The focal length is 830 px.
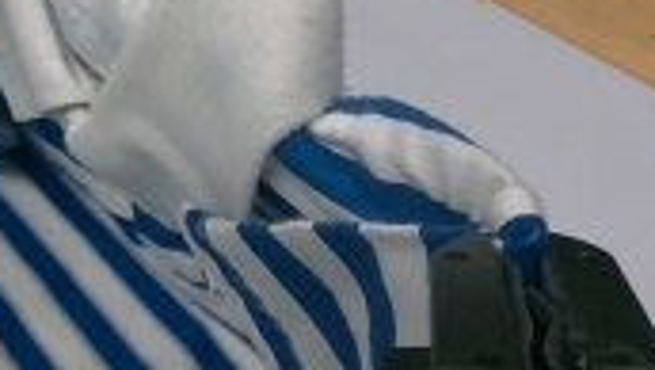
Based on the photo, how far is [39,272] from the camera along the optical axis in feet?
0.879

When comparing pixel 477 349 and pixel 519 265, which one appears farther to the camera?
pixel 519 265

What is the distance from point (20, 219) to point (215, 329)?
3.23 inches

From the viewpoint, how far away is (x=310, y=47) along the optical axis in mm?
158

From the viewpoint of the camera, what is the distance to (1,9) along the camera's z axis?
0.201 meters

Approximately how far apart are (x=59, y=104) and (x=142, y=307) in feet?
0.263

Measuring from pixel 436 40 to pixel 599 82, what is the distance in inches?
2.80

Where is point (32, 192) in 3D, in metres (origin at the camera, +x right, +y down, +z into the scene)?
(-0.097, 0.003, 0.293)

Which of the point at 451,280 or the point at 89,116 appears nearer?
the point at 451,280

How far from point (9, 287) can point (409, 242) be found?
0.174 m

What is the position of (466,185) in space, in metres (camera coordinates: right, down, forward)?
(0.023, 0.000, 0.137)

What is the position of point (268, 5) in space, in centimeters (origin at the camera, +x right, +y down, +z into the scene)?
(-1.0, -3.2, 15.7)

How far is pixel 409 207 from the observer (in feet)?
0.484

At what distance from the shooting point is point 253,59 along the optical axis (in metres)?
0.158

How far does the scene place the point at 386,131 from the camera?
0.488 ft

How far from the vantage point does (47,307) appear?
0.258m

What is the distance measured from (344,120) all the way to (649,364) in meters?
0.091

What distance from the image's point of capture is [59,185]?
0.970 ft

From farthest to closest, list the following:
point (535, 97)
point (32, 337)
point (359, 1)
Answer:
1. point (359, 1)
2. point (535, 97)
3. point (32, 337)

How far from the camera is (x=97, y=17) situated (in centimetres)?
19.3

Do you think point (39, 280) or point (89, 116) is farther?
point (39, 280)

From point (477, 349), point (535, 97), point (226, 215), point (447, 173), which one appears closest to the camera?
point (477, 349)

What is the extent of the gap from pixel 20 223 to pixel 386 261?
0.183m
